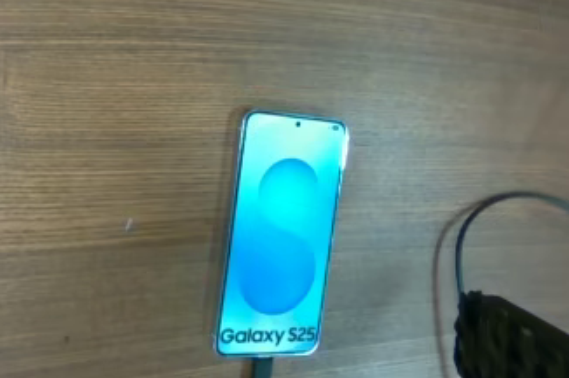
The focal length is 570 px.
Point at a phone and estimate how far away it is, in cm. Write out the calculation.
Position in the image: (294, 145)
Edge pixels: (266, 356), (297, 116)
Apparent size = √((297 - 266)² + (356 - 116)²) = 242 px
True size ≈ 14.6 cm
Distance = focal length × true size / apparent size = 570 × 14.6 / 242 = 34.4 cm
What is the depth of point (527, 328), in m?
0.081
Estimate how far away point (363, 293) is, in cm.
37.2
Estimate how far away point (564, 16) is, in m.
0.422
